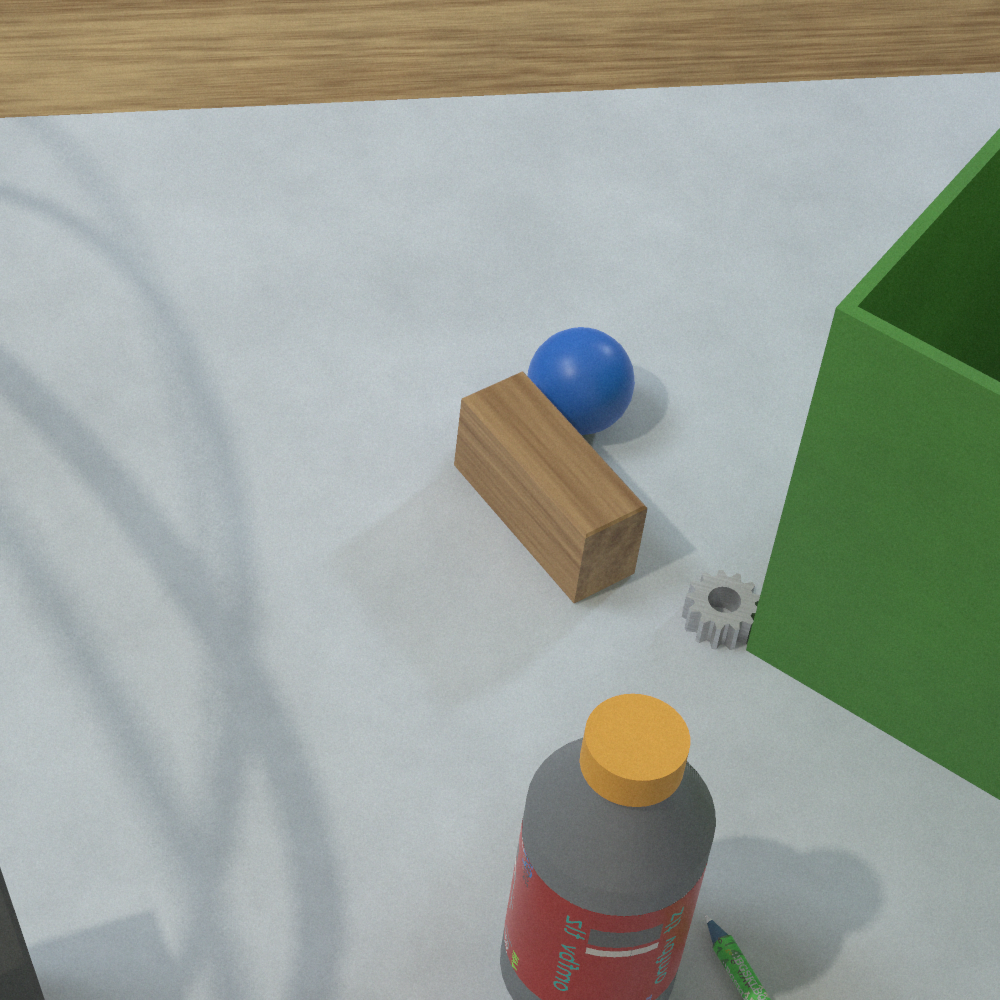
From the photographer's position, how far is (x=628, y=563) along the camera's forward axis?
92.6 cm

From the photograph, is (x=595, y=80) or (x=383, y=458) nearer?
(x=383, y=458)

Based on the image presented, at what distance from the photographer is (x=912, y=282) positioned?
2.734 ft

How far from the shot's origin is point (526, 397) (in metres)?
0.934

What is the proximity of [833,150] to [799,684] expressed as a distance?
0.928 ft

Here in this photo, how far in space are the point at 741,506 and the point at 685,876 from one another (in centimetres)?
23.7

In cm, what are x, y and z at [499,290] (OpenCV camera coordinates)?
(0.0, -8.2, 102.2)

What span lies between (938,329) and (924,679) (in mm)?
122

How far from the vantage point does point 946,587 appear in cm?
83.5

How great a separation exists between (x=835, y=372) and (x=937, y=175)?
311mm

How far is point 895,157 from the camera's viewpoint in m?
1.095

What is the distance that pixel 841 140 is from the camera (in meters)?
1.099

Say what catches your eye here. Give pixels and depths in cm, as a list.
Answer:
- block (549, 486): 90.7 cm
- gear (715, 620): 90.9 cm

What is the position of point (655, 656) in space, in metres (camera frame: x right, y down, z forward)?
(0.054, 0.055, 0.911)

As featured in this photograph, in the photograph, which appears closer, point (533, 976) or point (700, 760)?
point (533, 976)

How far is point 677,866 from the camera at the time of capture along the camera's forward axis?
74.9 centimetres

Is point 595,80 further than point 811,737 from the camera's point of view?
Yes

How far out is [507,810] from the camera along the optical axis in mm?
863
